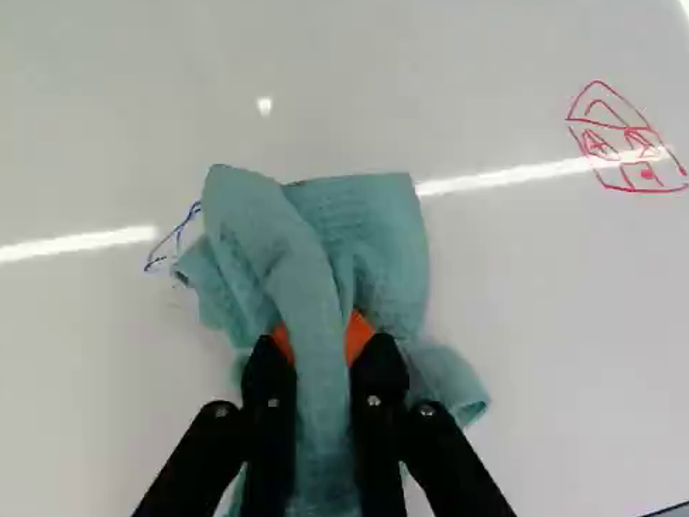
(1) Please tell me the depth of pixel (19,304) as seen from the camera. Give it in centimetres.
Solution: I'd estimate 20.2 cm.
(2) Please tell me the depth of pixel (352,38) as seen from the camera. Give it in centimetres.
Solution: I'd estimate 27.7 cm.
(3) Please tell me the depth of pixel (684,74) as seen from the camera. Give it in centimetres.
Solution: I'd estimate 28.7 cm.
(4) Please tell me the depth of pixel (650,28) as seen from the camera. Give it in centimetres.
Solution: I'd estimate 29.7 cm.
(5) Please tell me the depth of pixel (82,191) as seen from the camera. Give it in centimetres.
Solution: I'd estimate 22.6 cm.
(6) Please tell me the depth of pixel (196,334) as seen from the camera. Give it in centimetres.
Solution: I'd estimate 20.3 cm.
